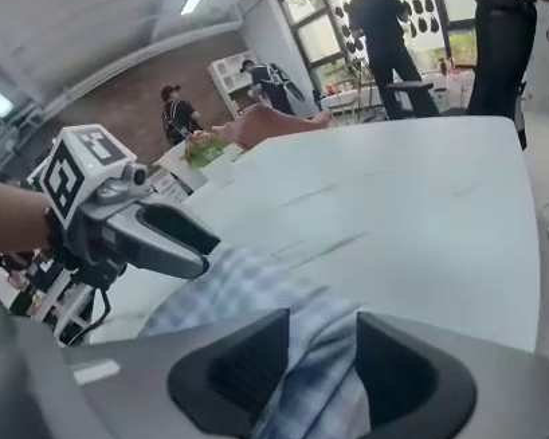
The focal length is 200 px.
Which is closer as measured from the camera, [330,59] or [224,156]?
[224,156]

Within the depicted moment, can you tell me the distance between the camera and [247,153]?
2.191ft

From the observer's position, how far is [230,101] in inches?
146.07

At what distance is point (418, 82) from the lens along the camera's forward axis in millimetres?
596

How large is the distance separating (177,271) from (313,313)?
13.1 cm

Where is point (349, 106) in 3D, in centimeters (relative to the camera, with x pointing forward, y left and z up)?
(253.2, -101.9, 164.5)

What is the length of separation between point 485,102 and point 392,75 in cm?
149.0

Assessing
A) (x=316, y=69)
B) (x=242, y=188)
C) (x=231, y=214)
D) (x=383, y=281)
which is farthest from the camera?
(x=316, y=69)

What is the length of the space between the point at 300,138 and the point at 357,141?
0.693 ft

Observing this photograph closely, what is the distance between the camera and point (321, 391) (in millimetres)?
96

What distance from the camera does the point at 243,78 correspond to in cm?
367.1

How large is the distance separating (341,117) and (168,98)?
2.728 m

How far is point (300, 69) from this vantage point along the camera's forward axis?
3.390m

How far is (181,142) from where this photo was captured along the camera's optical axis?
1407mm

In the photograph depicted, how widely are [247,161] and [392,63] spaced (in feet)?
6.006

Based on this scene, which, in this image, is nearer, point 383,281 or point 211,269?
point 383,281

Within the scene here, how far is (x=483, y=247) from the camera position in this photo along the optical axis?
99 mm

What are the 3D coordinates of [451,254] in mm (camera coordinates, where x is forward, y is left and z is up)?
(113, -130, -28)

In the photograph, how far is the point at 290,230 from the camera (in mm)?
238

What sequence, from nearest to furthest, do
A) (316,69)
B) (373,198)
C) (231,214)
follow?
(373,198)
(231,214)
(316,69)

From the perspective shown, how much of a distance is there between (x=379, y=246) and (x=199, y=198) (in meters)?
0.489

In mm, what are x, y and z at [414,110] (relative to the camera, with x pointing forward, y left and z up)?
(667, -580, 480)

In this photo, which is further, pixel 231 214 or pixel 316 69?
pixel 316 69
